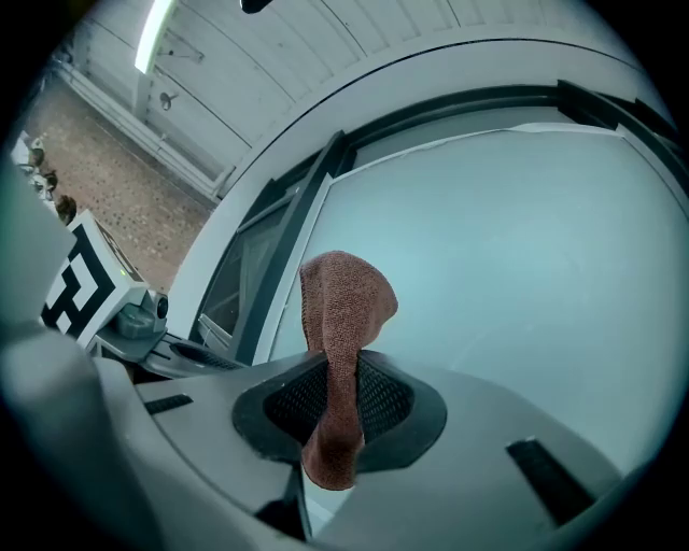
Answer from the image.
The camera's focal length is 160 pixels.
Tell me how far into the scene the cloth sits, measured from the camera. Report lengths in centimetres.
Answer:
About 9.7 cm.
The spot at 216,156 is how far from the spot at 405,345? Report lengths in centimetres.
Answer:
Just about 268.0 cm.
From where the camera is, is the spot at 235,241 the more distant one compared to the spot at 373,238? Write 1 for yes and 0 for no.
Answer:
1
